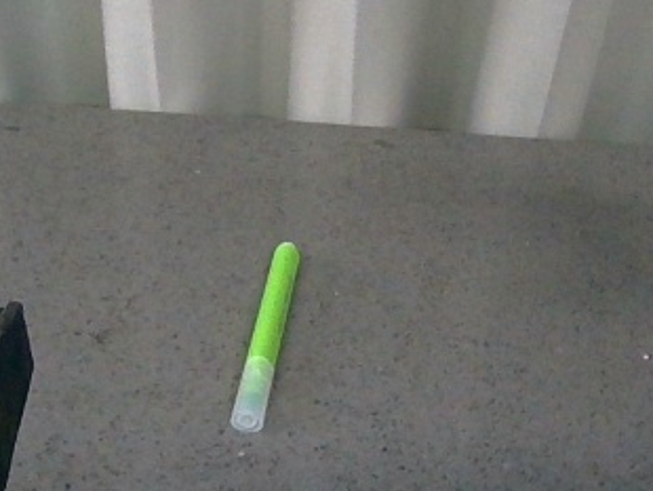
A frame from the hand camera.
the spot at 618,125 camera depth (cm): 71
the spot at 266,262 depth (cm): 52
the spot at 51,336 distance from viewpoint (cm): 46
